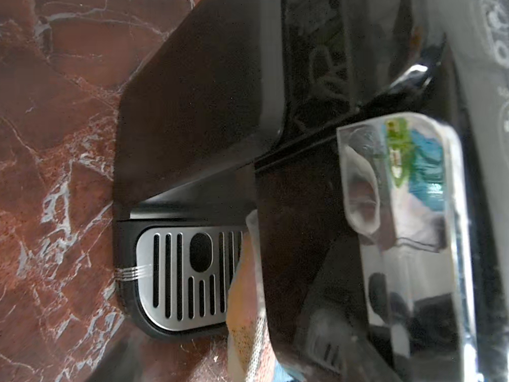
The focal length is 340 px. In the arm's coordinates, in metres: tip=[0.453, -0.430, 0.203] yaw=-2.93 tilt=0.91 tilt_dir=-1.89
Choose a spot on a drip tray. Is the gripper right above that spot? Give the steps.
Drip tray: pixel (189, 273)
Spot straight below the gripper: (98, 299)
Error right in the picture ≈ 0.058 m
Error up in the picture ≈ 0.016 m
Picture right, in the arm's axes = (cos(yaw), sin(yaw)) = (cos(-2.93), sin(-2.93)) = (-0.978, -0.210)
Picture up, in the arm's axes = (-sin(yaw), cos(yaw)) = (0.210, -0.978)
Move = error right × picture right + error up × picture up = 0.058 × (-0.978, -0.210) + 0.016 × (0.210, -0.978) = (-0.053, -0.028) m
Goal = tip + move = (0.453, -0.430) + (-0.053, -0.028) = (0.400, -0.458) m
Distance to move = √((-0.053)² + (-0.028)²) = 0.060 m
Lined up (within 0.02 m)? 0.060 ≥ 0.02, so no
